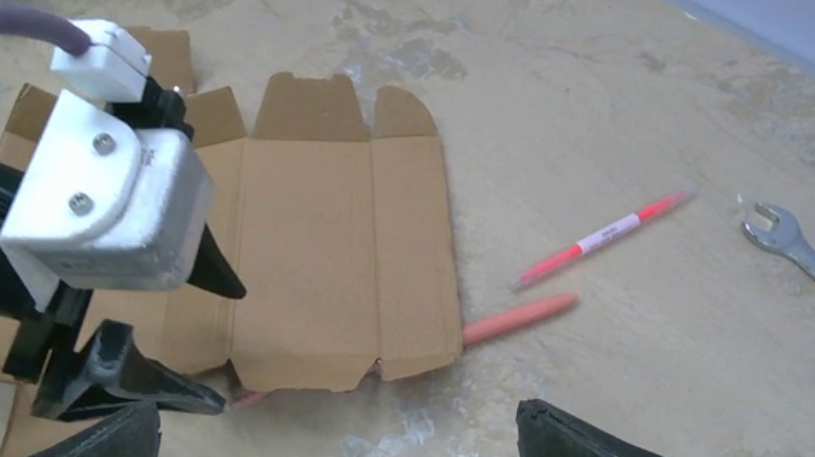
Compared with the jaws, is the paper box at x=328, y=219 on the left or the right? Left
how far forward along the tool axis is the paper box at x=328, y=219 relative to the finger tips 24.7 centimeters
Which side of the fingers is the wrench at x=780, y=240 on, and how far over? Right by 29.0 centimeters
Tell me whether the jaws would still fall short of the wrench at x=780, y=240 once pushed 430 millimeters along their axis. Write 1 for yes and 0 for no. 0
